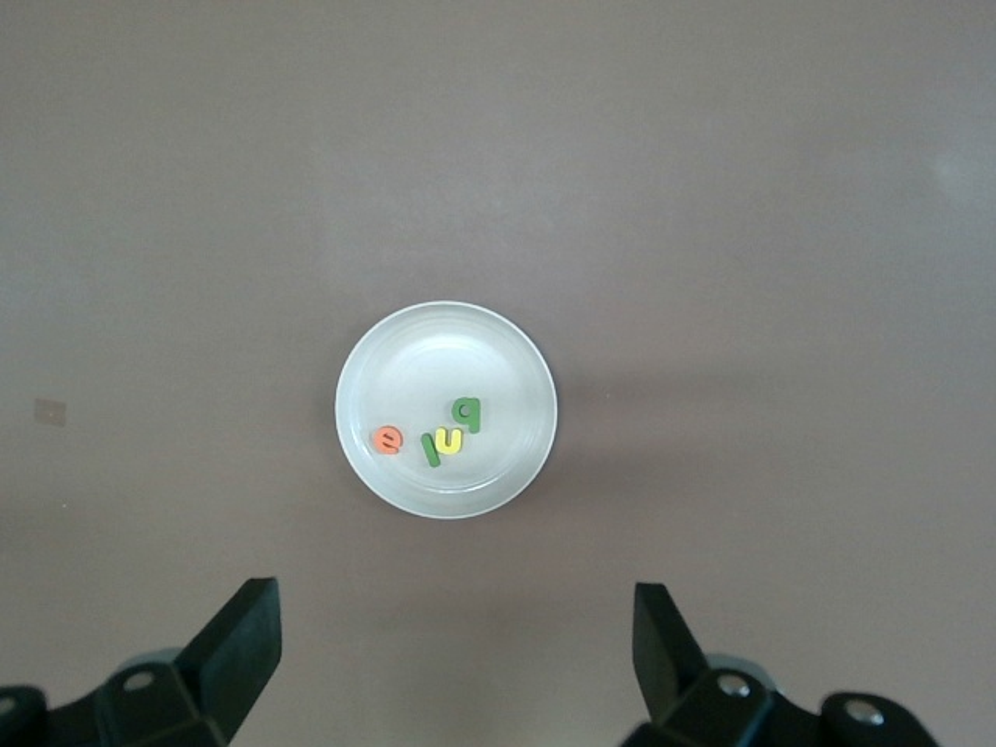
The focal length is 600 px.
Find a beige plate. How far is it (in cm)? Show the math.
Pixel: (434, 350)
Edges: (368, 331), (524, 488)
Apparent size = sqrt((524 - 368)**2 + (488 - 331)**2) = 221 px
True size ~ 19.8 cm
Depth = focal length * true size / apparent size = 600 * 19.8 / 221 = 53.8 cm
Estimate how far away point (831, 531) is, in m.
0.57
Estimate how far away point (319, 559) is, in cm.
58.4
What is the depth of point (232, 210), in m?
0.54
